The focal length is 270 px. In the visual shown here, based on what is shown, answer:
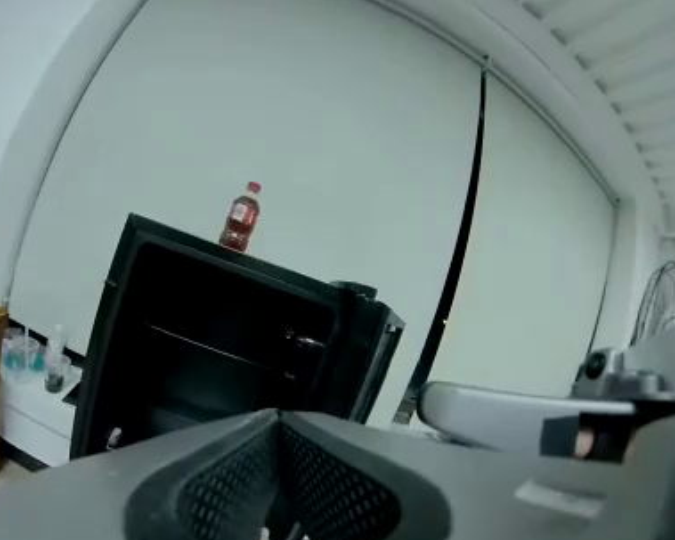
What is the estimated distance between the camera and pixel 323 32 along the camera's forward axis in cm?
99.4

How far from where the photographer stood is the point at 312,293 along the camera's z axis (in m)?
0.391

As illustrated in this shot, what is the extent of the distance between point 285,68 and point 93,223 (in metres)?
0.956

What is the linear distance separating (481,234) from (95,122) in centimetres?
167.4

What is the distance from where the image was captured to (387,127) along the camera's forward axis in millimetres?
1077

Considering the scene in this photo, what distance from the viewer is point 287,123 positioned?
0.934 meters

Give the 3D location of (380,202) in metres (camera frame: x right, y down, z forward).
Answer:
(0.170, -0.262, 1.056)

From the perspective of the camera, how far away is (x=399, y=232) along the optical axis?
1086mm

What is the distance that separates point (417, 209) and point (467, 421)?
3.555 feet

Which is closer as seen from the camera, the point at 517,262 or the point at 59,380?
the point at 59,380

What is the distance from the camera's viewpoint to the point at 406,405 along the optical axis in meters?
1.121

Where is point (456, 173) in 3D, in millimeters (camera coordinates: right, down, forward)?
(552, -431, 1201)

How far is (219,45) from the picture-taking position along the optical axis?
841mm

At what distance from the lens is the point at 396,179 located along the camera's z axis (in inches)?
42.67

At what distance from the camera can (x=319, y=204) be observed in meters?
0.972

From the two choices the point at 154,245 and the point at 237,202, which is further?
the point at 237,202

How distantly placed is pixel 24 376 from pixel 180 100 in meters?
1.167

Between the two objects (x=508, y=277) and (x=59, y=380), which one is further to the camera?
(x=508, y=277)

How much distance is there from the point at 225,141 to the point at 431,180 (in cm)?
85.1

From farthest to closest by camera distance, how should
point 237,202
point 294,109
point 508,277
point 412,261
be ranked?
point 508,277
point 412,261
point 294,109
point 237,202

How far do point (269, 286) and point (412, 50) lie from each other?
1.437 m

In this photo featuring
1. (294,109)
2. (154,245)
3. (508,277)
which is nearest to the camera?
(154,245)

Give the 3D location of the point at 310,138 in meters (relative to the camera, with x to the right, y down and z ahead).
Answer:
(-0.084, -0.498, 0.963)
